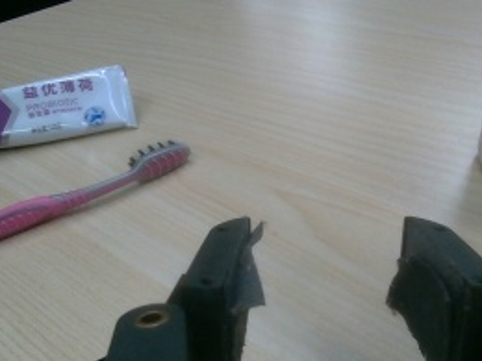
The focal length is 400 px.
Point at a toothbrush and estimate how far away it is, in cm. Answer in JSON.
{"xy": [162, 160], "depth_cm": 20.6}
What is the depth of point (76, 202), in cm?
19.1
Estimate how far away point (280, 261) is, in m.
0.162
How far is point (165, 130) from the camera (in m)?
0.244
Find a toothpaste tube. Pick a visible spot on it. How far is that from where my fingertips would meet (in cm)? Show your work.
Where the fingertips would meet: at (322, 246), depth ≈ 11.2 cm
Toothpaste tube: at (73, 106), depth ≈ 24.0 cm
Ahead = object depth − fingertip depth = 24.0 − 11.2 = 12.8 cm
Right of the fingertips ≈ -13.9 cm
Down from the fingertips ≈ -7.6 cm
Total distance = √(ahead² + right² + down²) = √(12.8² + (-13.9)² + (-7.6)²) = 20.4 cm
